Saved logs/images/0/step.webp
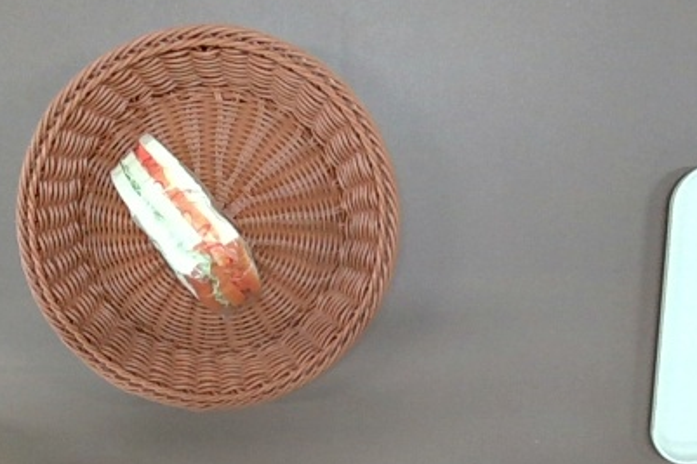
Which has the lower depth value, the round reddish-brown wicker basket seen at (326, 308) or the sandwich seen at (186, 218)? the sandwich
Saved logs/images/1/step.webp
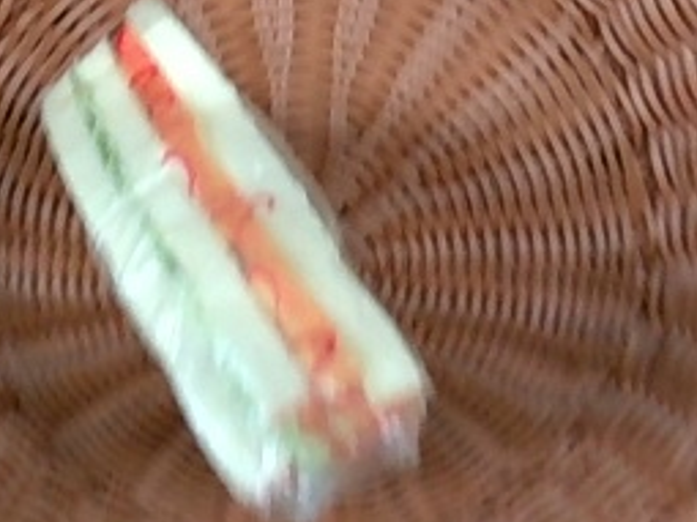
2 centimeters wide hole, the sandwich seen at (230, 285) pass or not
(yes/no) no
